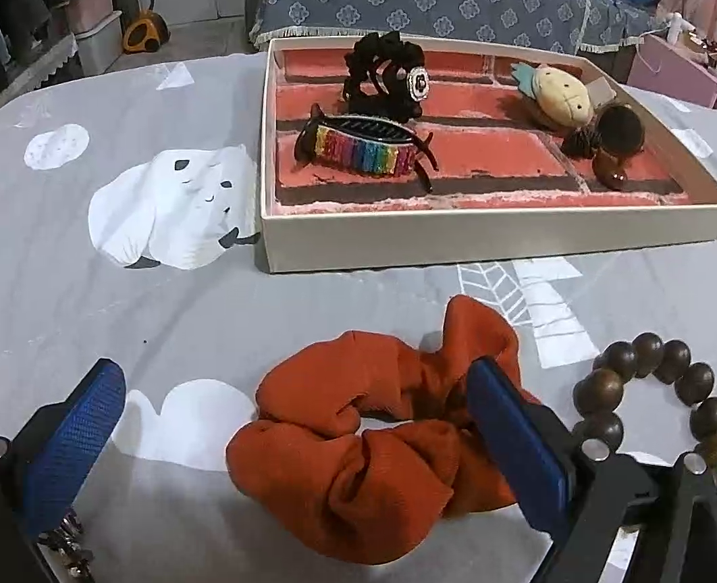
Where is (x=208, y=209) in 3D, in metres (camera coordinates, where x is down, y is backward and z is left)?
(-0.042, -0.206, 0.078)

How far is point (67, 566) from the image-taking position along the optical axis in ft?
0.301

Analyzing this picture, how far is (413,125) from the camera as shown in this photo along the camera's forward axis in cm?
27.8

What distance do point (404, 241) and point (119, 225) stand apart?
0.494ft

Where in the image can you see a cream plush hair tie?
[560, 103]

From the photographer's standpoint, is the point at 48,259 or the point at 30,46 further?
the point at 30,46

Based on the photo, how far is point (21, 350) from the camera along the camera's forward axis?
14.5 cm

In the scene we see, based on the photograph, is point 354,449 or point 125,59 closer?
point 354,449

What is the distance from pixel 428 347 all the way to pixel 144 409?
0.379 ft

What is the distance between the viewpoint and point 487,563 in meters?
0.117

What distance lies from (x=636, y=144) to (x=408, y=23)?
1296mm

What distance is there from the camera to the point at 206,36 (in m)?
2.454

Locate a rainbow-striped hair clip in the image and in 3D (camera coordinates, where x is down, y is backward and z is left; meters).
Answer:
[364, 147], at (-0.080, -0.225, -0.005)

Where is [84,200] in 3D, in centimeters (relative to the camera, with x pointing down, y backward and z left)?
(-5.2, -20.7, 16.3)

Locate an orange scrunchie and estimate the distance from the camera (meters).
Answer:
[381,444], 0.105 meters

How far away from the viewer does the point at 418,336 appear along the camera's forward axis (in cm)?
17.4

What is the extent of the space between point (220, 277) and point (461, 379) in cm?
11.5

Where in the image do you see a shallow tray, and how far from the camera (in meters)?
(489,238), 0.190 meters

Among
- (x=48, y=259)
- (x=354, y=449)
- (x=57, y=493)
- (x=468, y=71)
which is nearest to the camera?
(x=57, y=493)

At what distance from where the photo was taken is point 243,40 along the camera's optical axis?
236.6 cm

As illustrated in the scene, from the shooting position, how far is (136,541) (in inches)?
4.28
